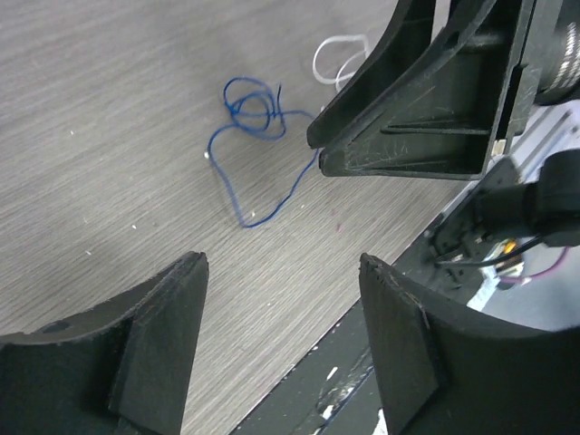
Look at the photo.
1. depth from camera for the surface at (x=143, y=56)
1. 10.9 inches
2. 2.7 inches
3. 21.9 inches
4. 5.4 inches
1
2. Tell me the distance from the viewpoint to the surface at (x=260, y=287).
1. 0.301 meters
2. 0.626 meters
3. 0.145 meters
1
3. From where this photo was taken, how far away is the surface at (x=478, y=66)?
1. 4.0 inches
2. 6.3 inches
2
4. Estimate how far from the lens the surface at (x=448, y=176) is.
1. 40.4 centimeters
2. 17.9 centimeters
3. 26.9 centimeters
2
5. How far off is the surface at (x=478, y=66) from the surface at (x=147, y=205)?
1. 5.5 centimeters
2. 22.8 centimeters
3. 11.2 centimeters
2
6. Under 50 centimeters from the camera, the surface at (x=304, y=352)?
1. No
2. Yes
2
